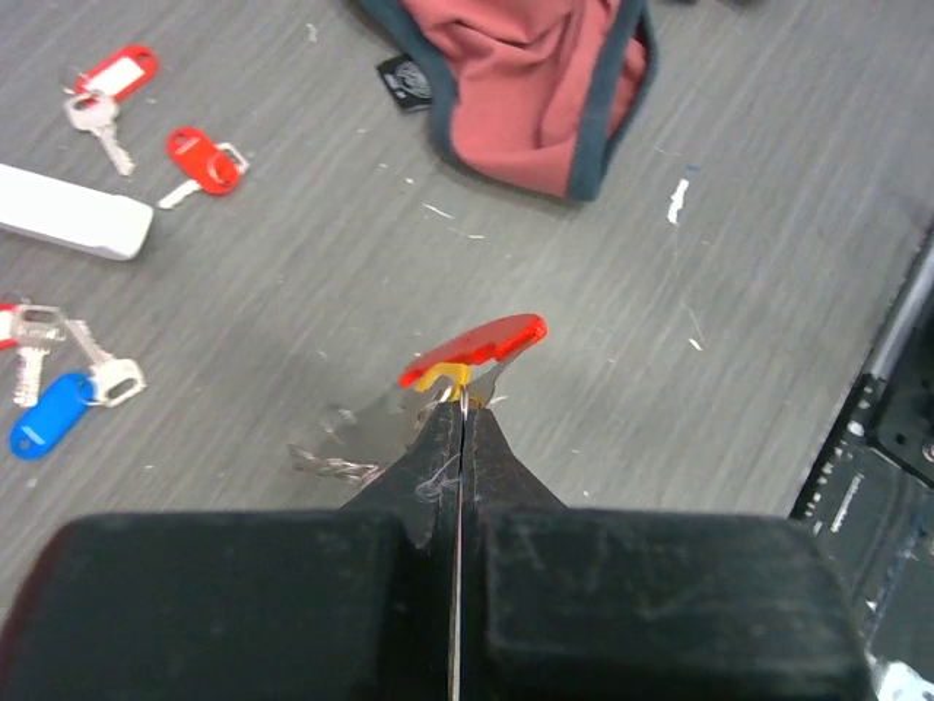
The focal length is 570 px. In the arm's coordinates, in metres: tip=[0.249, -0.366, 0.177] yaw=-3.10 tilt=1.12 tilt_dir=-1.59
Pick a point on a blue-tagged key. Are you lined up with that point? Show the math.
Blue-tagged key: pixel (66, 400)
Where the gripper would land, going straight down: (425, 452)
Error right in the image: about -0.179 m
Error up in the image: about 0.021 m
Image right, in the arm's axes = (cos(yaw), sin(yaw)) = (cos(-3.10), sin(-3.10)) = (-0.999, -0.042)
Image up, in the arm's axes = (-sin(yaw), cos(yaw)) = (0.042, -0.999)
Move = error right * image right + error up * image up = -0.179 * (-0.999, -0.042) + 0.021 * (0.042, -0.999) = (0.180, -0.013) m
New position = tip + move = (0.249, -0.366) + (0.180, -0.013) = (0.429, -0.379) m
Length of the move = sqrt(0.180^2 + (-0.013)^2) = 0.180 m
Lined up (within 0.02 m)? 0.180 >= 0.02, so no
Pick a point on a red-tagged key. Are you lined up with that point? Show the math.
Red-tagged key: pixel (132, 66)
Where the gripper would land, going straight down: (425, 452)
Error right in the image: about -0.172 m
Error up in the image: about 0.212 m
Image right, in the arm's axes = (cos(yaw), sin(yaw)) = (cos(-3.10), sin(-3.10)) = (-0.999, -0.042)
Image up, in the arm's axes = (-sin(yaw), cos(yaw)) = (0.042, -0.999)
Move = error right * image right + error up * image up = -0.172 * (-0.999, -0.042) + 0.212 * (0.042, -0.999) = (0.181, -0.205) m
New position = tip + move = (0.249, -0.366) + (0.181, -0.205) = (0.430, -0.571) m
Length of the move = sqrt(0.181^2 + (-0.205)^2) = 0.273 m
Lined up (within 0.02 m)? 0.273 >= 0.02, so no
